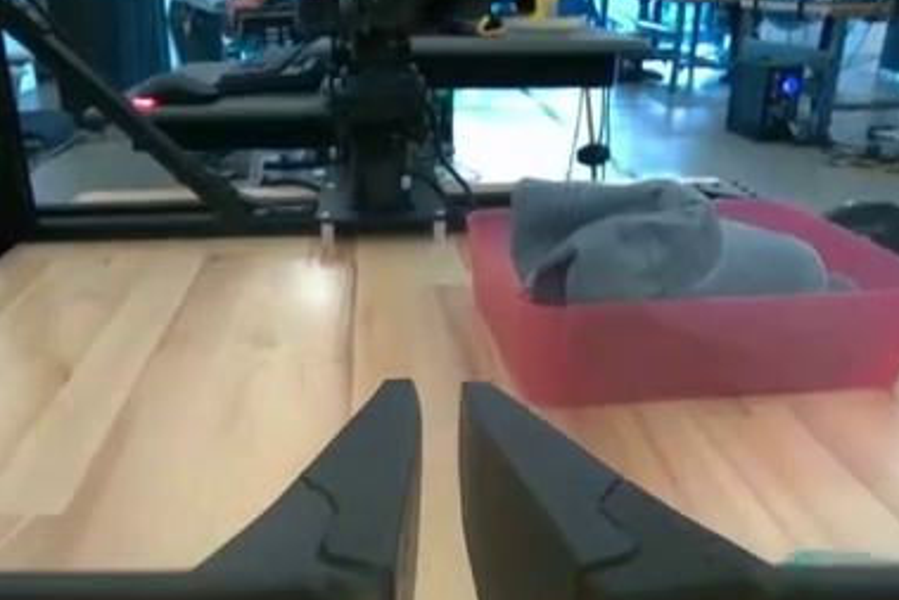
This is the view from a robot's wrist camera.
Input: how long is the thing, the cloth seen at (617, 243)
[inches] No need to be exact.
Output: Around 7 inches long.
